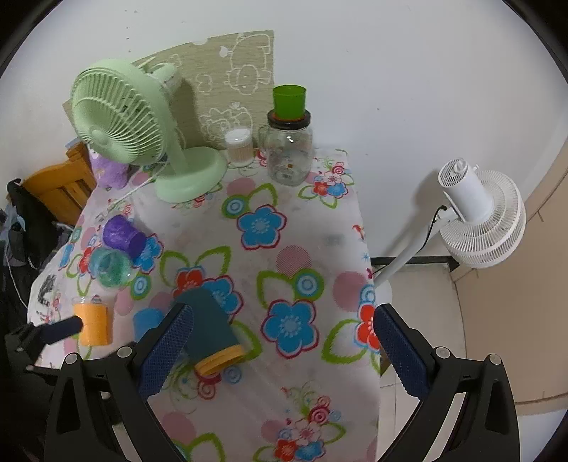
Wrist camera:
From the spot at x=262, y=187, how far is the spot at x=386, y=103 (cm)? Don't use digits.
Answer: Thirty-four centimetres.
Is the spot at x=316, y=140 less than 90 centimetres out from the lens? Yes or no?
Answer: Yes.
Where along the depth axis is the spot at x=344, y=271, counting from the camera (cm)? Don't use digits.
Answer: Thirty-two centimetres.
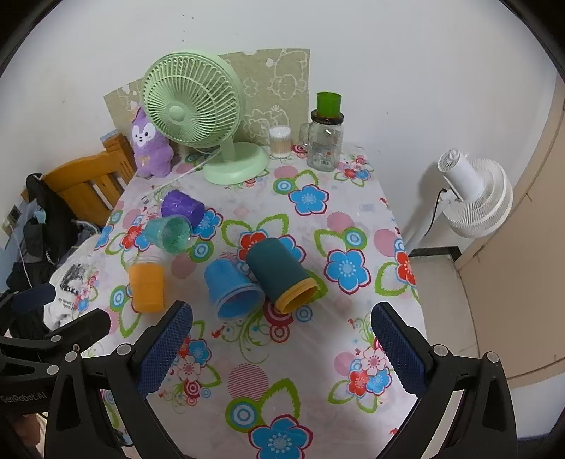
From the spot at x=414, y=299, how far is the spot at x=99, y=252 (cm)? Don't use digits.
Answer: Sixty-seven centimetres.
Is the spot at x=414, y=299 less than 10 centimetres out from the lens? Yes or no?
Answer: No.
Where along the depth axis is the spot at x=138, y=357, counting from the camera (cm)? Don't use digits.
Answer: Six centimetres.
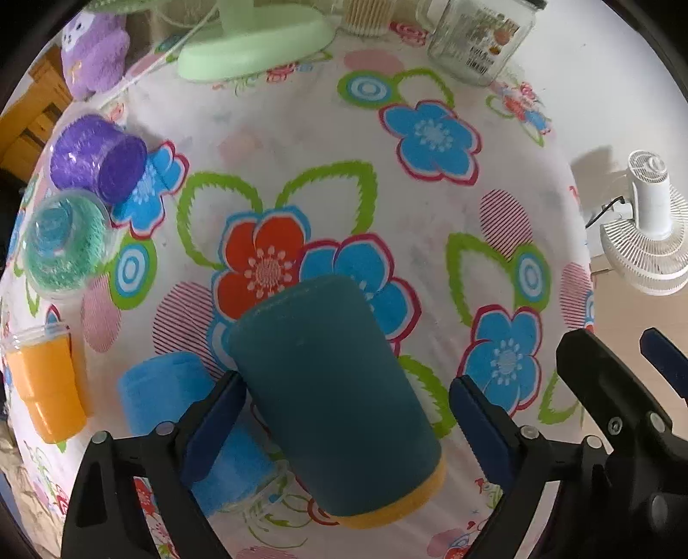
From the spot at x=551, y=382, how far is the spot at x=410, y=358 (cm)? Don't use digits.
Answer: Thirteen centimetres.
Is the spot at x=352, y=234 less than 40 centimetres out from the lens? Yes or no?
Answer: Yes.
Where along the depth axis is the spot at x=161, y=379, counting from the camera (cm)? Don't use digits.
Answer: Nine centimetres.
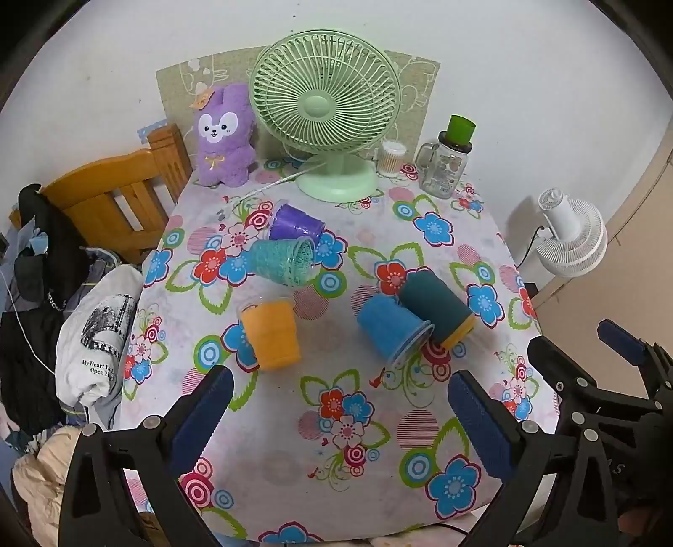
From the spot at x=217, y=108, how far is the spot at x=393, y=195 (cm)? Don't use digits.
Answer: Forty-one centimetres.
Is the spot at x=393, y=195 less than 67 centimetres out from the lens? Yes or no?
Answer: Yes.
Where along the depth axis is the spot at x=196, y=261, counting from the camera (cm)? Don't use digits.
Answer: Thirty-nine centimetres.
